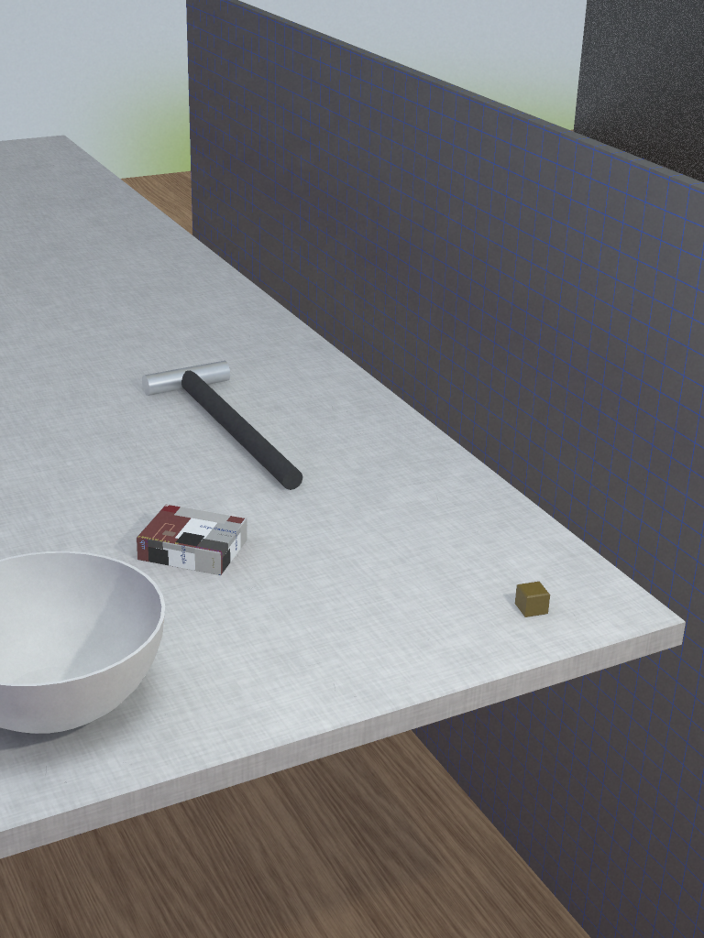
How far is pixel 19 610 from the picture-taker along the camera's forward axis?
1212 millimetres

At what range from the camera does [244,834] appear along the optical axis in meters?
2.312

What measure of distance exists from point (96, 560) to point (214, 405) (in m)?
0.467

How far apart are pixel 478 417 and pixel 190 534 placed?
0.854 metres

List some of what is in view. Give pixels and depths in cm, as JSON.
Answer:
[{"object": "bowl", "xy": [72, 638], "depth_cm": 121.6}, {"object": "block", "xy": [532, 599], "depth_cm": 128.8}]

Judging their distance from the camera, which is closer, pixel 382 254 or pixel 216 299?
pixel 216 299

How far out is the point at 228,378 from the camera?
175.4 cm

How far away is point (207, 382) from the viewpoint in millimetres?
1741

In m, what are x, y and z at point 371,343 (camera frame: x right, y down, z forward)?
(0.035, -0.222, 2.404)

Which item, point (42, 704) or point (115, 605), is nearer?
point (42, 704)

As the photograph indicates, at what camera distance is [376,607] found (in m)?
1.305

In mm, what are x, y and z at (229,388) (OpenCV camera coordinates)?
(-157, -103, 1743)

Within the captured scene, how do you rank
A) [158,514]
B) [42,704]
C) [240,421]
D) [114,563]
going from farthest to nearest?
[240,421], [158,514], [114,563], [42,704]

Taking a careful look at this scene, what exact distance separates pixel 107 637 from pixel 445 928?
3.774ft

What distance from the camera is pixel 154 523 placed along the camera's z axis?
4.534 feet

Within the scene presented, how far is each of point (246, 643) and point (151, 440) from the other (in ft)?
1.419

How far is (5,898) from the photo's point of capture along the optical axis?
7.115 feet

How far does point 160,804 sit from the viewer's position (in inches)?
42.87
